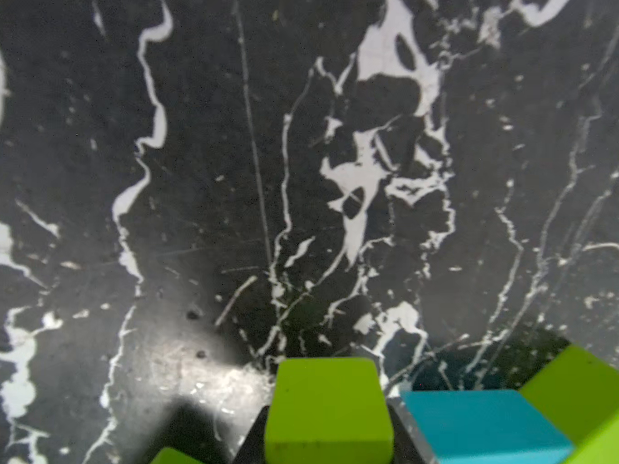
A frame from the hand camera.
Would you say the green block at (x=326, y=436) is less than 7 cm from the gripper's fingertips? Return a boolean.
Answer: True
